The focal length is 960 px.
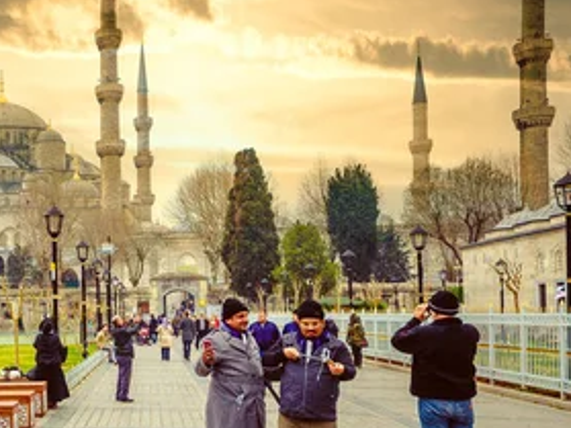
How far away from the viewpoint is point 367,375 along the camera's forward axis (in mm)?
21633

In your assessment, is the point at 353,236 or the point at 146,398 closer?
the point at 146,398

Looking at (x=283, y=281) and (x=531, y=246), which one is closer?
(x=531, y=246)

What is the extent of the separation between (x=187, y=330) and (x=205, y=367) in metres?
21.1

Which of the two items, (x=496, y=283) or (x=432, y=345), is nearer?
(x=432, y=345)

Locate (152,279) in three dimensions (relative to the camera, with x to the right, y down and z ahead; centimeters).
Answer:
(-1070, 528, 7717)

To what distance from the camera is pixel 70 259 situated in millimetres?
76607

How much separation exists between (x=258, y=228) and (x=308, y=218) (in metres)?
20.5

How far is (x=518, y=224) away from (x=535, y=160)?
11074 millimetres

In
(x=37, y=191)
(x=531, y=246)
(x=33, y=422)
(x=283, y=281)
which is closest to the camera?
(x=33, y=422)

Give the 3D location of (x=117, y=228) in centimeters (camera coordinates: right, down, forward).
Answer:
(-1194, 105, 6793)

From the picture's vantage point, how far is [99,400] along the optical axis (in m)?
15.7

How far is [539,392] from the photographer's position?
52.8 feet

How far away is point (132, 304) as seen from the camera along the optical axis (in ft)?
231

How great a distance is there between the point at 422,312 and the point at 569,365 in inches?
214

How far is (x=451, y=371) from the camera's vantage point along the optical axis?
21.8 feet

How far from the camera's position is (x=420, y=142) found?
245ft

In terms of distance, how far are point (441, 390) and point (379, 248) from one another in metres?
65.1

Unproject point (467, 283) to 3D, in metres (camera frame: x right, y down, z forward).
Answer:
(9.29, 3.53, 51.67)

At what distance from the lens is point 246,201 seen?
2279 inches

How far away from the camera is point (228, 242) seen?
2356 inches

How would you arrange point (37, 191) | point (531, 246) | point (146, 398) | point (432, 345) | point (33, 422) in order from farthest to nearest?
point (37, 191), point (531, 246), point (146, 398), point (33, 422), point (432, 345)

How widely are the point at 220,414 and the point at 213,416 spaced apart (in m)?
0.06
